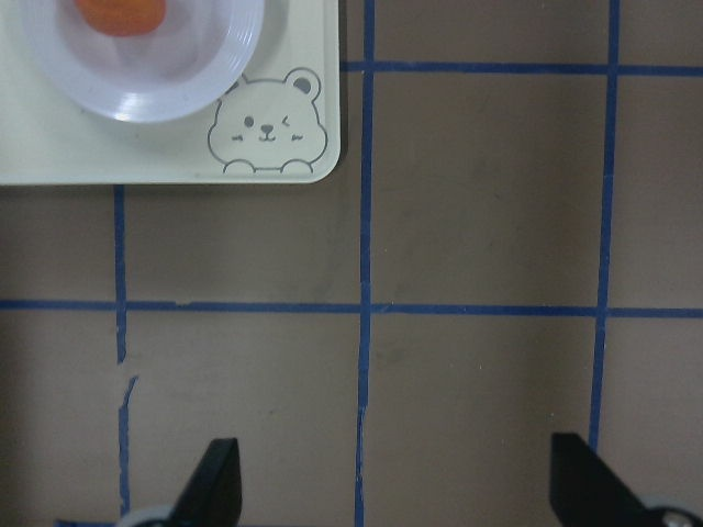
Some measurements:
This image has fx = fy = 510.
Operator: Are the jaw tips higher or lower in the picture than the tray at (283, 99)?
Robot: In the picture, the jaw tips appear lower than the tray at (283, 99).
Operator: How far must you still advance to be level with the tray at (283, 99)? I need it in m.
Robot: Approximately 0.352 m.
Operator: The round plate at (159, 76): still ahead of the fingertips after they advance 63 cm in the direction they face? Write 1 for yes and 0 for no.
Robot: 0
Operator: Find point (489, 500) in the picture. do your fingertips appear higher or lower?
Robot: The fingertips are higher in the picture.
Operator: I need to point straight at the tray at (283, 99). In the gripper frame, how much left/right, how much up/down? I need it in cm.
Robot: To center the tray at (283, 99) on the tool axis, the gripper moves 8.0 cm to the left and 17.8 cm up.
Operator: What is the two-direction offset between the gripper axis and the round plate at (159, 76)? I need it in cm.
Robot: It's 19.8 cm to the left and 19.9 cm up.
